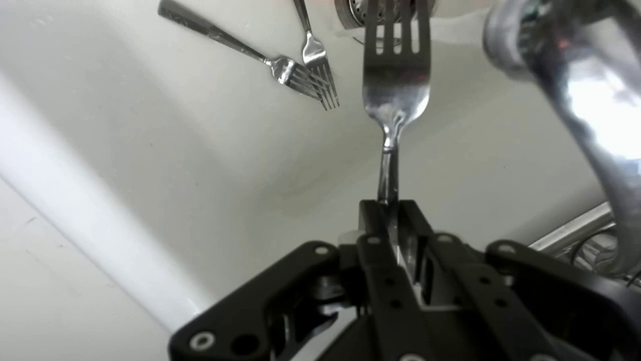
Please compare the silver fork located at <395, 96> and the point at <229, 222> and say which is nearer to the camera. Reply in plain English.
The silver fork located at <395, 96> is closest.

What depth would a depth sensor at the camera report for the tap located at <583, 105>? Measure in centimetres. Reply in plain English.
That's 10.0 cm.

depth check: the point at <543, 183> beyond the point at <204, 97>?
no

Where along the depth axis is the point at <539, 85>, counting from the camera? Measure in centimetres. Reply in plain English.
Depth: 10.0 cm.

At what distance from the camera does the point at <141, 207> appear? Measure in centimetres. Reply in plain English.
Approximately 26.2 cm.

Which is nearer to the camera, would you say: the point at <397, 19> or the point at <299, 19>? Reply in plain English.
The point at <397, 19>.

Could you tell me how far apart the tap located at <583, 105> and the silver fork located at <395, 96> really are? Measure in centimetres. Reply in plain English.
It comes to 7.3 cm.

